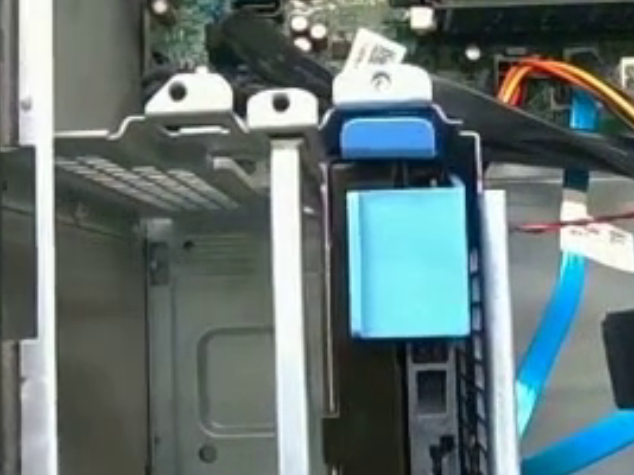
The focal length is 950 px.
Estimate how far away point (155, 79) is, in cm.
28.7
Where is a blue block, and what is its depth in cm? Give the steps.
Position in the image: (411, 250)
Opposite edges: (406, 191), (411, 339)
Apparent size = √((411 − 406)² + (339 − 191)²) = 148 px
Real size ≈ 2.6 cm
Distance = focal length × real size / apparent size = 950 × 2.6 / 148 = 16.7 cm
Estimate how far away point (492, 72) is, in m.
0.306
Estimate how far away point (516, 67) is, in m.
0.280
